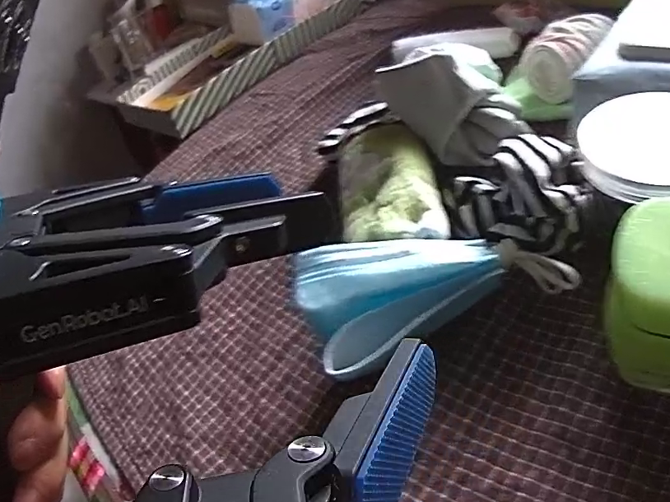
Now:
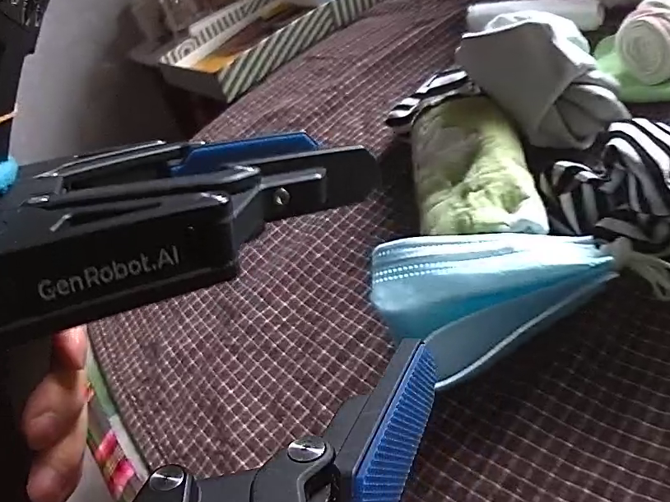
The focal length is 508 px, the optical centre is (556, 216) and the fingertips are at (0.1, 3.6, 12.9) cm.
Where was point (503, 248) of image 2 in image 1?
[401, 252]
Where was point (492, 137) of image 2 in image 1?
[403, 159]
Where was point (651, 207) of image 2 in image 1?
[532, 211]
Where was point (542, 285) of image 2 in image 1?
[434, 282]
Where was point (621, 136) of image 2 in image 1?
[505, 150]
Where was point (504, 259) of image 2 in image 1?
[402, 260]
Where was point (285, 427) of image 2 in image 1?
[232, 420]
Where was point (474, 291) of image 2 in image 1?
[376, 289]
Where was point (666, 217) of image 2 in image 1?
[546, 219]
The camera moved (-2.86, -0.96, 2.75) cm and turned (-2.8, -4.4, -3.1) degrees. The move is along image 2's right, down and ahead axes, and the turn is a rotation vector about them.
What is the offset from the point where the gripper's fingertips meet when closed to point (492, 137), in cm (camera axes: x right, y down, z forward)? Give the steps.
In image 1: (403, 159)
Lens distortion: too large to triangulate
Depth by eye ≈ 23.1 cm
Right of the camera = (x - centre x) * depth / focal length = (492 - 556) * 23.1 / 508 = -2.9 cm
Down from the camera = (y - centre y) * depth / focal length = (137 - 216) * 23.1 / 508 = -3.6 cm
From the fingertips = (right, down, depth) - fingertips = (-2.9, -3.6, 23.1) - (0.1, 3.6, 12.9) = (-3.0, -7.2, 10.2) cm
Is that point where the fingertips would close? no
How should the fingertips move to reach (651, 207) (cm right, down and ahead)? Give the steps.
In image 1: (532, 211)
Lens distortion: small
Corrected for the turn = (532, 211) rotated by (2.8, 4.4, 3.1) degrees = (572, 186)
Disparity in x = 572 - 651 = -79 px
Pixels from centre = 572 - 556 = 16 px
Depth = (focal length * move right - pixels from centre * move ahead) / disparity = (508 * (-2.86) - 16 * 2.75) / (-79) = (-1452.88 - 44) / (-79) = -1496.88 / (-79) = 18.9 cm
Right of the camera = (x - centre x) * depth / focal length = (651 - 556) * 18.9 / 508 = 3.5 cm
Down from the camera = (y - centre y) * depth / focal length = (207 - 216) * 18.9 / 508 = -0.3 cm
From the fingertips = (right, down, depth) - fingertips = (3.5, -0.3, 18.9) - (0.1, 3.6, 12.9) = (3.4, -3.9, 6.0) cm
Is that point where the fingertips would close? no
